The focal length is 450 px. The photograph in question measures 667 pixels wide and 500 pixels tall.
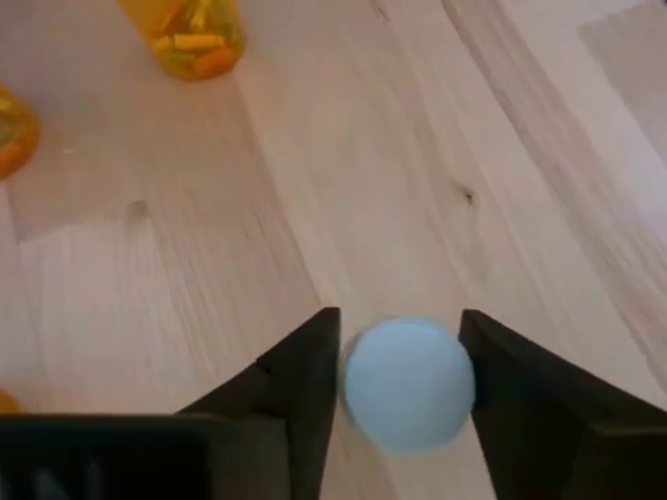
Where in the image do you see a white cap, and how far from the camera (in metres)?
(409,382), 0.087 metres

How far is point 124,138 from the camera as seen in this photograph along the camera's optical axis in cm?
18.4

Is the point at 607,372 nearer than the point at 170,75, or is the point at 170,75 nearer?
the point at 607,372

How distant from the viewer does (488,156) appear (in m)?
0.169

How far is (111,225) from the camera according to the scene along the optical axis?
0.172m

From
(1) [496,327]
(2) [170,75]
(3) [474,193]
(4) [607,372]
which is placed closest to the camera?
(1) [496,327]

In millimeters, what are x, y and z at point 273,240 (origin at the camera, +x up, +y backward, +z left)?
(3, -165, 22)

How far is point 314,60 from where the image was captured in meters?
0.189

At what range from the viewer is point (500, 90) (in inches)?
7.02

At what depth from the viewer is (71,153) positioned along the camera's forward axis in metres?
0.184

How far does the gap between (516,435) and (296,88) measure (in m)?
0.156

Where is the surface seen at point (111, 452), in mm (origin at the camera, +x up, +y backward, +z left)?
(-16, -35, 17)

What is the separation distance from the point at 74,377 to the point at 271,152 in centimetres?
10.5

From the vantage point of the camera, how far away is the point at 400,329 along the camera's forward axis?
3.56 inches

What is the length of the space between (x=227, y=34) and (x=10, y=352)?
0.141 metres

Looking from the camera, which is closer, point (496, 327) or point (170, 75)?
point (496, 327)

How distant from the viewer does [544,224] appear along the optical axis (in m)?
0.159

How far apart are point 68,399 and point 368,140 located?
0.139m
